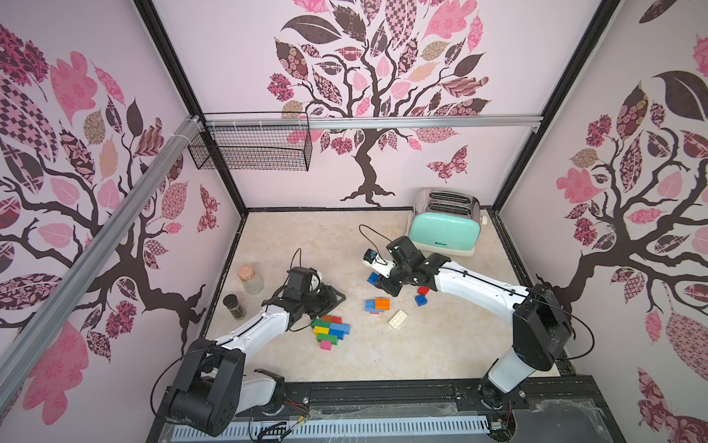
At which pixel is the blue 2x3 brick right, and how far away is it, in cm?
(340, 334), 86.6 cm
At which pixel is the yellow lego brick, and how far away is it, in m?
(317, 330), 0.853 m
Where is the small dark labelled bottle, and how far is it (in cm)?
(230, 301), 83.8 cm
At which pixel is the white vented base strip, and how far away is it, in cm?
(302, 429), 70.8 cm
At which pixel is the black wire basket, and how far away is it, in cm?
(224, 142), 96.7 cm
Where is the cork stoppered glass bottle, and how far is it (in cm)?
(252, 282), 91.7 cm
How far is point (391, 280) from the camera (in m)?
0.759
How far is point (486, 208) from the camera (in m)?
1.266
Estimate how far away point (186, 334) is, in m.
0.870
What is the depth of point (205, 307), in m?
0.977
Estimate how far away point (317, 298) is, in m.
0.768
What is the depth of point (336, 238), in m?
1.129
